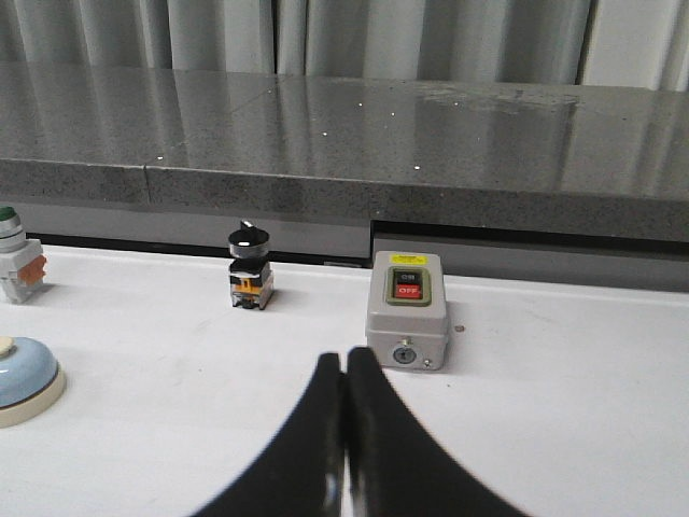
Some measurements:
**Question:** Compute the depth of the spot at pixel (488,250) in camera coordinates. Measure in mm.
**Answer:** approx. 516 mm

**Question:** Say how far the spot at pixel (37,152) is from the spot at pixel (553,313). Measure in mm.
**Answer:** approx. 529 mm

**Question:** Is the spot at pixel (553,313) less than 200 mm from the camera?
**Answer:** no

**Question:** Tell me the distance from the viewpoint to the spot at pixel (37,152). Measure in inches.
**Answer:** approx. 21.6 in

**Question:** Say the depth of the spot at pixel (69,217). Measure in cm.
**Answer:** approx. 56.6 cm

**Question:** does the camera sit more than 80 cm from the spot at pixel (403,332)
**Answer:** no

